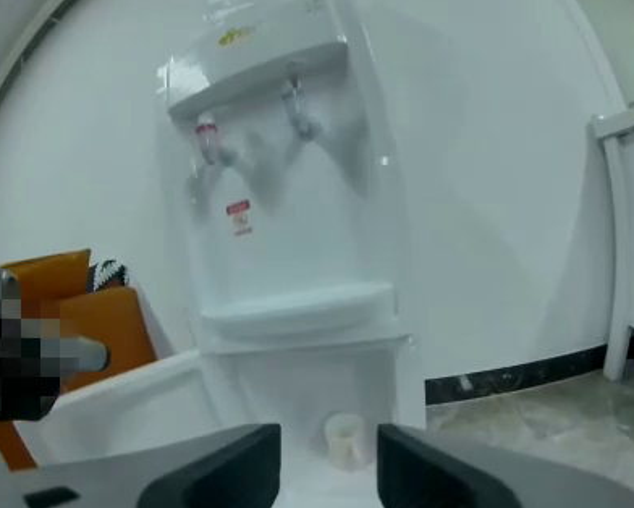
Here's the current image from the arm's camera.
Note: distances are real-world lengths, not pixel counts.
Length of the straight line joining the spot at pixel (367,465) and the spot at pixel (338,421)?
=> 11.0 centimetres
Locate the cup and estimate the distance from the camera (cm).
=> (342,442), 37.4 centimetres
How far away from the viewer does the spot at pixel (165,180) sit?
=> 31.4 centimetres
